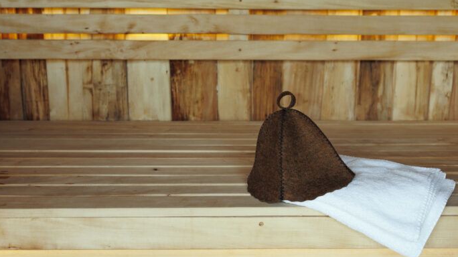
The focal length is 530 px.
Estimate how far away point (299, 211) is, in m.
1.304
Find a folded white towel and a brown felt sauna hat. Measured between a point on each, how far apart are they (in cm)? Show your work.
Folded white towel: at (389, 202), depth ≈ 130.6 cm
Brown felt sauna hat: at (294, 158), depth ≈ 133.7 cm
Gap in the image plane ≈ 25.4 cm
Depth gap = 133.7 − 130.6 = 3.1 cm
Straight-line distance = √(gap in the image plane² + depth gap²) = √(25.4² + 3.1²) = 25.6 cm
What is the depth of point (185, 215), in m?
1.302
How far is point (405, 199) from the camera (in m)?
1.312
